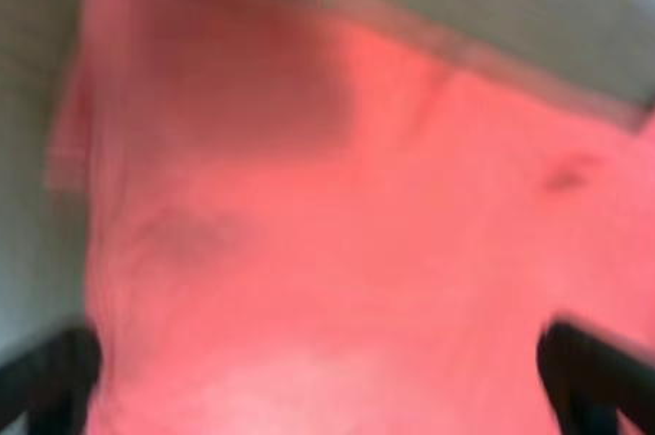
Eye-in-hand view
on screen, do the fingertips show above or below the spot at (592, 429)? In the picture, the fingertips are above the spot at (592, 429).
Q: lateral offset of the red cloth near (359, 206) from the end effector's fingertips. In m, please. Just about 0.024 metres right.
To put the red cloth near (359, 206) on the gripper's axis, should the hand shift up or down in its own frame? Move down.
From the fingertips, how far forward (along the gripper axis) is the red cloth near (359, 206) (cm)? Around 16.9 centimetres forward.
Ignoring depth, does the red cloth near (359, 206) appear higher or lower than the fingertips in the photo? In the photo, the red cloth near (359, 206) appears higher than the fingertips.
